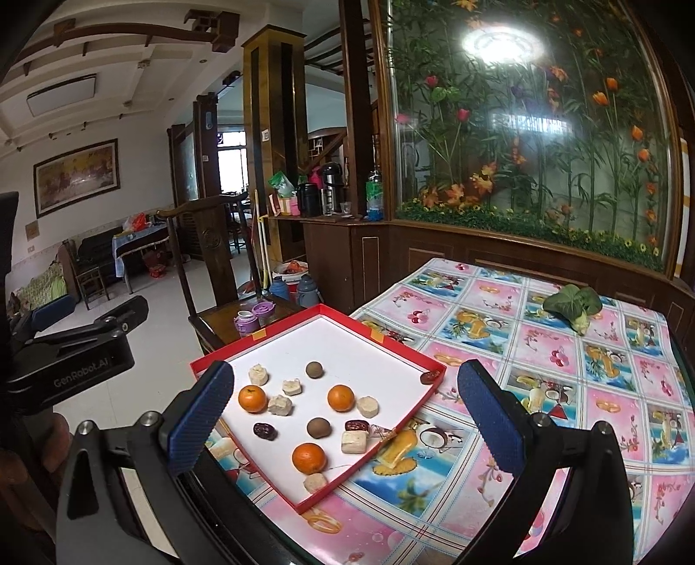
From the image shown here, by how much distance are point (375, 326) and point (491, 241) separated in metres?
1.079

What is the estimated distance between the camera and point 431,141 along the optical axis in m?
1.330

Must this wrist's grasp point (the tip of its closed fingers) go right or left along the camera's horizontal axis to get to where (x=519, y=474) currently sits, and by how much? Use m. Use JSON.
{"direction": "right", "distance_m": 0.049}

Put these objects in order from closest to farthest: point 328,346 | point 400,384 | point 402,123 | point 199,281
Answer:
point 400,384 < point 328,346 < point 402,123 < point 199,281

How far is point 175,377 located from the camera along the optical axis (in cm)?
138.5

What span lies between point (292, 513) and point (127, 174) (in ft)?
17.787

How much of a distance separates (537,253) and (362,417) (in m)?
1.279

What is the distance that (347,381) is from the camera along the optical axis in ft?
1.162

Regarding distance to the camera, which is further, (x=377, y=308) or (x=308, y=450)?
(x=377, y=308)

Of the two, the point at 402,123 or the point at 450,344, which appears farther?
the point at 402,123

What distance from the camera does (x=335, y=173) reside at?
6.171ft

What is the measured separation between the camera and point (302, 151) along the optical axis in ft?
7.026

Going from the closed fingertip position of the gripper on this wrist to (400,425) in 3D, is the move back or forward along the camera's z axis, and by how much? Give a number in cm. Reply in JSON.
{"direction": "forward", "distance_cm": 13.6}

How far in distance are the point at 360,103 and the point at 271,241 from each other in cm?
136.6

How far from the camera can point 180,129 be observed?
3.537 m

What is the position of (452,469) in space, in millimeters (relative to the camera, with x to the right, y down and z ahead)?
(115, 194, 219)

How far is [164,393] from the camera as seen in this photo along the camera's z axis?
48.94 inches

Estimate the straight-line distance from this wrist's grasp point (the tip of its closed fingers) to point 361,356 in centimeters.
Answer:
28.5

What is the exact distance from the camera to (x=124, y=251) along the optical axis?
2607 millimetres

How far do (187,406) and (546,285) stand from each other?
75.1 cm

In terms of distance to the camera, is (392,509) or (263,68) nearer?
(392,509)

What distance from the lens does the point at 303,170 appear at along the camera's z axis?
217.8 cm

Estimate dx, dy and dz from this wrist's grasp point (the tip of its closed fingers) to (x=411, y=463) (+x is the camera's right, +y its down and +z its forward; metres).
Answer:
(0.071, 0.153, 0.106)

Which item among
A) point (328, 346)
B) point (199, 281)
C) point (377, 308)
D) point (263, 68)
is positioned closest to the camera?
point (328, 346)

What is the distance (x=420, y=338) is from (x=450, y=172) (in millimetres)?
1228

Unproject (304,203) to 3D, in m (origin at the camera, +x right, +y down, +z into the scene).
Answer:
(-0.278, -0.583, 1.797)

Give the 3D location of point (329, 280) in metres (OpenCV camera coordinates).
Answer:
(-0.106, -0.040, 1.902)
